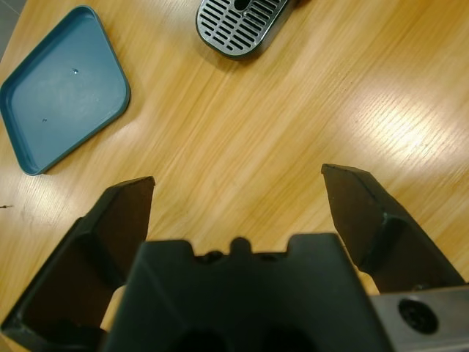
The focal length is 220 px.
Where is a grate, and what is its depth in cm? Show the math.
Location: (238, 25)
Edge pixels: (196, 29), (278, 29)
Span in the image = 278 - 196 = 82 px
Actual span ≈ 8.7 cm
Depth = focal length · actual span / span in the image = 220 · 8.7 / 82 = 23.3 cm
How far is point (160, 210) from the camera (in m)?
0.294
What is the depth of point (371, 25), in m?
0.214
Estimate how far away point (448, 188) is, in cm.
20.9
